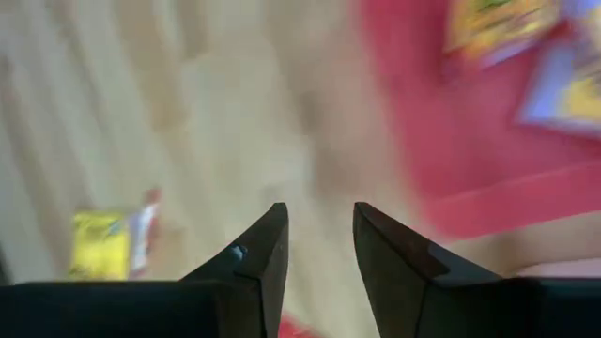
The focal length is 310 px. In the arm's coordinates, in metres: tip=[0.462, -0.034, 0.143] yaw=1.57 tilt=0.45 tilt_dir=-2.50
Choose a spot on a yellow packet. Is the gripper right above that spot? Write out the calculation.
Yellow packet: at (100, 226)
Where the gripper would land: (362, 190)
Error right in the image ≈ -0.246 m
Error up in the image ≈ -0.040 m
Image right, in the arm's axes = (cos(yaw), sin(yaw)) = (cos(1.57), sin(1.57)) = (0.001, 1.000)
Image up, in the arm's axes = (-sin(yaw), cos(yaw)) = (-1.000, 0.001)
Move = error right · image right + error up · image up = -0.246 · (0.001, 1.000) + (-0.040) · (-1.000, 0.001) = (0.040, -0.246) m
Target = tip + move = (0.462, -0.034) + (0.040, -0.246) = (0.502, -0.280) m
Distance to move = √(0.040² + (-0.246)²) = 0.249 m
Lined up (within 0.02 m)? 0.249 ≥ 0.02, so no
